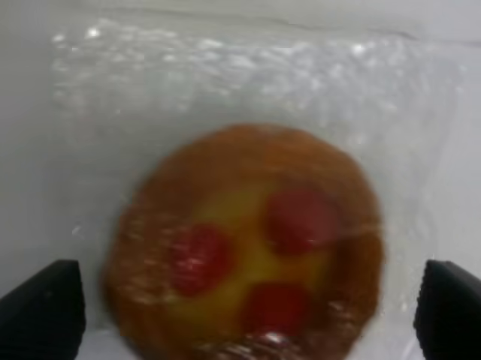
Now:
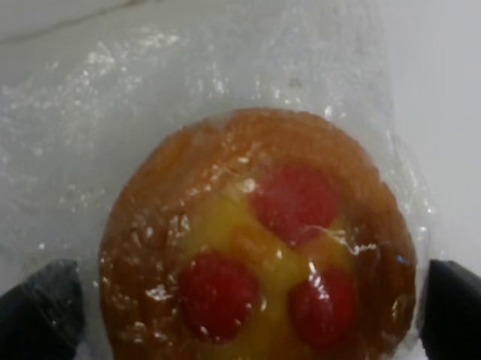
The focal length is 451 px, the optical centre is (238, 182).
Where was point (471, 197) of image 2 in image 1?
out of view
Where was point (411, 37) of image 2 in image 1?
out of view
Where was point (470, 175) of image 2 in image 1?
out of view
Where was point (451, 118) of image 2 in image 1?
out of view
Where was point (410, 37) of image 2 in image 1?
out of view
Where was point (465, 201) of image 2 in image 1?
out of view
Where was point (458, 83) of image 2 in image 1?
out of view
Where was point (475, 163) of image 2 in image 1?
out of view
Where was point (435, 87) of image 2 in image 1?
out of view
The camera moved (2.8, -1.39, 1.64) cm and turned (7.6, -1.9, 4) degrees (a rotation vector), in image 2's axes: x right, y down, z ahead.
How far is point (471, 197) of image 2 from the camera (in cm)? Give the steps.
Same point in image 1: out of view, so can't triangulate
Depth by eye ≈ 13.8 cm
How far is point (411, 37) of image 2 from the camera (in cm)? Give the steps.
Same point in image 1: out of view, so can't triangulate
Depth by eye ≈ 14.4 cm
